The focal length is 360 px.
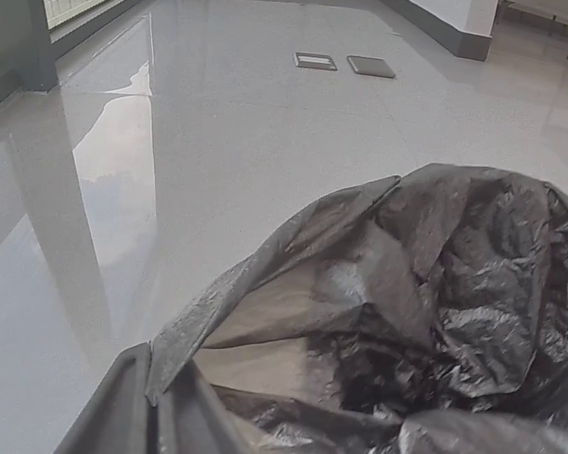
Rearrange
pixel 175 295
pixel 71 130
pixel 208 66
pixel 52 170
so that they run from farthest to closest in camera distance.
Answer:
pixel 208 66
pixel 71 130
pixel 52 170
pixel 175 295

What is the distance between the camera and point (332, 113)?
76.4cm

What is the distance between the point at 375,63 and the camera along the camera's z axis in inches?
40.91

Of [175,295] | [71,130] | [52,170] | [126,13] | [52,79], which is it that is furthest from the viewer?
[126,13]

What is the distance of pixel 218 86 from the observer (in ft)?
2.584

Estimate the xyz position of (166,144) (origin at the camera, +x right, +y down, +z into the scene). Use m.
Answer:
(-0.200, -0.142, 0.592)

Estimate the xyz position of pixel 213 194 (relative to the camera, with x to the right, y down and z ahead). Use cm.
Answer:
(-10.1, -4.7, 52.2)

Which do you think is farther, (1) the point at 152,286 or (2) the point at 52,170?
(2) the point at 52,170

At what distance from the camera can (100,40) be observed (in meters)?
0.963

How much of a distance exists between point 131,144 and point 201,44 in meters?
0.610

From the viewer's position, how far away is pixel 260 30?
1188 mm

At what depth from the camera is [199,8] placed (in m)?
1.389

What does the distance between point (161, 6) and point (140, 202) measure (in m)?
1.368

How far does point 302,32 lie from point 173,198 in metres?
0.992

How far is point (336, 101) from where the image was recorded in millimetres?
812

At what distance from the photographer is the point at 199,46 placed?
100.1cm

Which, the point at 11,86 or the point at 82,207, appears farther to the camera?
the point at 11,86

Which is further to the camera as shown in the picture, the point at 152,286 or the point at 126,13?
the point at 126,13

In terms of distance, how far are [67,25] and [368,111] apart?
95.2 centimetres

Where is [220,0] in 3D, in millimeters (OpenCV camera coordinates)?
(-246, -1113, 1556)

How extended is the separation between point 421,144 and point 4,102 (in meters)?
0.906

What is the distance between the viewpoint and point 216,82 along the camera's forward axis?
2.663 ft

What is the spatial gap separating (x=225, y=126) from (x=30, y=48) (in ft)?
1.585
